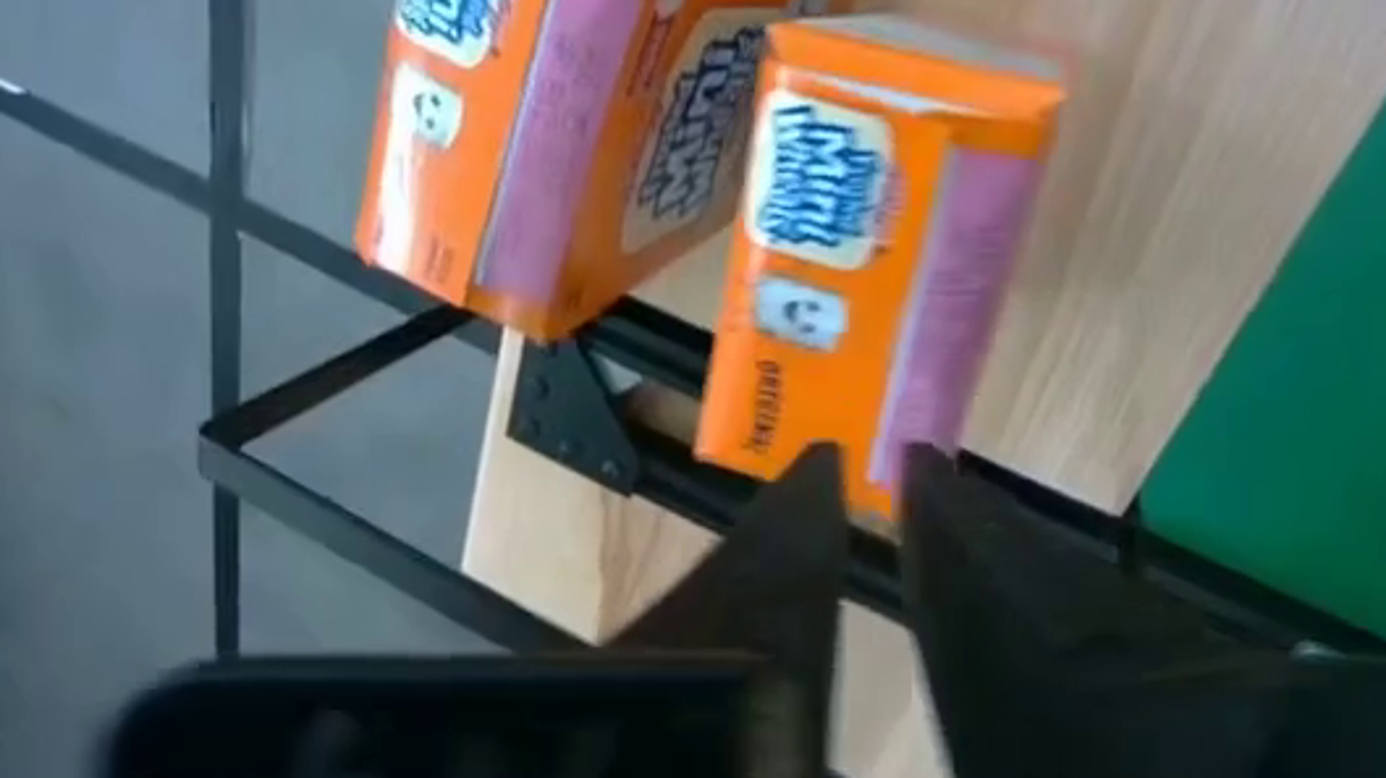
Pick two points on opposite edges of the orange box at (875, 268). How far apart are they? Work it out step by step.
Physical size ~ 3.9 cm
Edge pixels: (736, 230), (999, 302)
Size in the image = sqrt((999 - 736)**2 + (302 - 230)**2) = 273 px
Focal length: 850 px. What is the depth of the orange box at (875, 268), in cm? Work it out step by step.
Depth = focal length * physical size / size in the image = 850 * 3.9 / 273 = 12.1 cm
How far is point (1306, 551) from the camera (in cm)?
28.7
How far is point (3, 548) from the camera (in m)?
2.128
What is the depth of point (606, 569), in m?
0.388
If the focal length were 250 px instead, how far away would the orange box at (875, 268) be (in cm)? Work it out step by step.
Depth = focal length * physical size / size in the image = 250 * 3.9 / 273 = 3.6 cm
